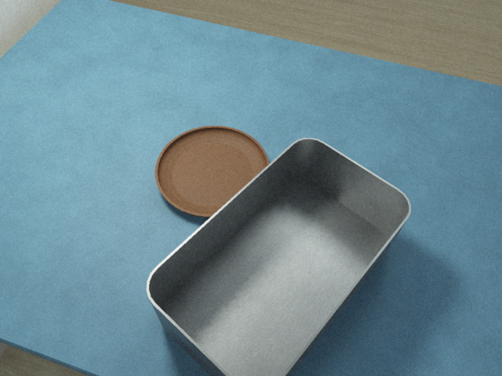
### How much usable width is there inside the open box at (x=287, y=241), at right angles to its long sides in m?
0.169m

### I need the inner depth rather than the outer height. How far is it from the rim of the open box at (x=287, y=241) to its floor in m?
0.094m

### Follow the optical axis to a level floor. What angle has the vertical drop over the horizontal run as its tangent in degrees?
55°

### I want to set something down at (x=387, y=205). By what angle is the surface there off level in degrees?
90°

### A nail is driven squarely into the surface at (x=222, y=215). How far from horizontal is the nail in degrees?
1°

